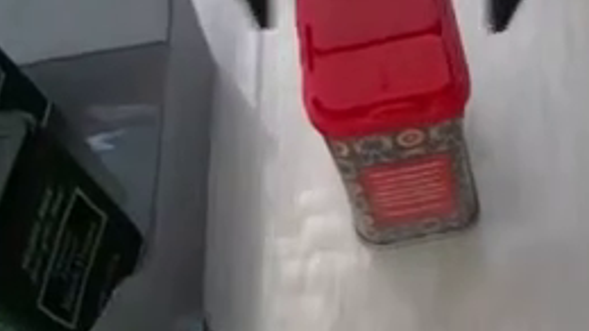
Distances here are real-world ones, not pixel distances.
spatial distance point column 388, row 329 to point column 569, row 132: 10.7 centimeters
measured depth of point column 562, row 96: 29.3 centimeters
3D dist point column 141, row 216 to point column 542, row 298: 16.4 centimeters
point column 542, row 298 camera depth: 25.2 centimeters
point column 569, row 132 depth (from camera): 28.4 centimeters
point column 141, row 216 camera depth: 31.0 centimeters
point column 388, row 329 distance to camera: 26.0 centimeters
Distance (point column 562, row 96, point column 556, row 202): 5.0 centimeters
